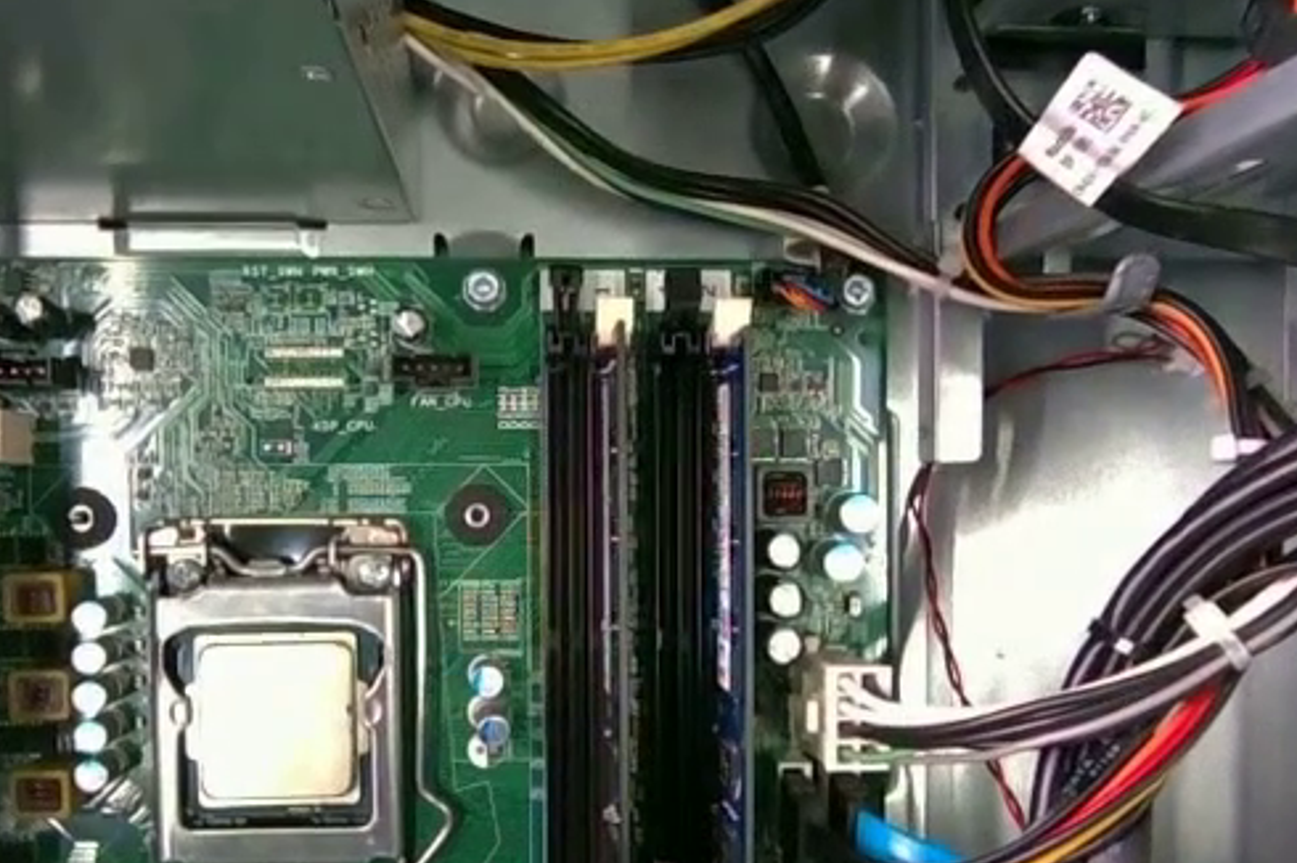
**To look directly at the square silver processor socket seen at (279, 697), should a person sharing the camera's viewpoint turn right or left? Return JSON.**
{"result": "left"}

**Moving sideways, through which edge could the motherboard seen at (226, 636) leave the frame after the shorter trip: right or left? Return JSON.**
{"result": "left"}

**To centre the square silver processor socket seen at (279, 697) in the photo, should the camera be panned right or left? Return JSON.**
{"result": "left"}

